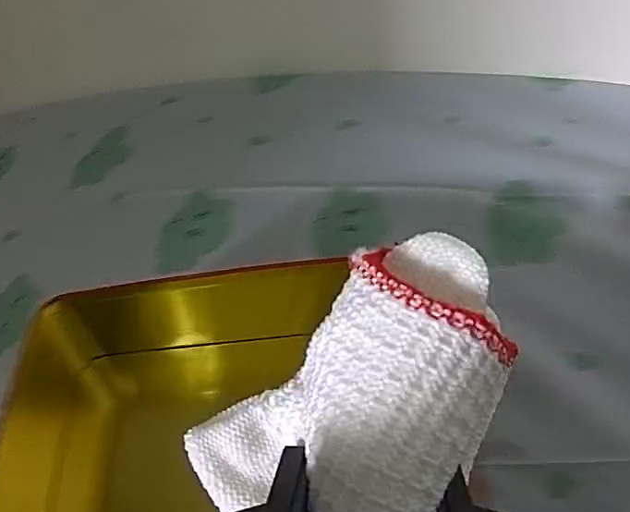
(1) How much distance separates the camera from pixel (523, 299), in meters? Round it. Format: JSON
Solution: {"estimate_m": 0.26}
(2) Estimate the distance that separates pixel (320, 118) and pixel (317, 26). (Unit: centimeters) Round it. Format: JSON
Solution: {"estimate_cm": 8}
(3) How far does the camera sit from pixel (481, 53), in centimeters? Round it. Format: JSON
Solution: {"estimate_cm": 39}
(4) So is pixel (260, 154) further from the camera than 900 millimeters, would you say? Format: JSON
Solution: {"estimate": false}
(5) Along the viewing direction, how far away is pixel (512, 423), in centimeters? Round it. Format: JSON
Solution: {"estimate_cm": 22}
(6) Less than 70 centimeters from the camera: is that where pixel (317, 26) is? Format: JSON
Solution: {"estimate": true}
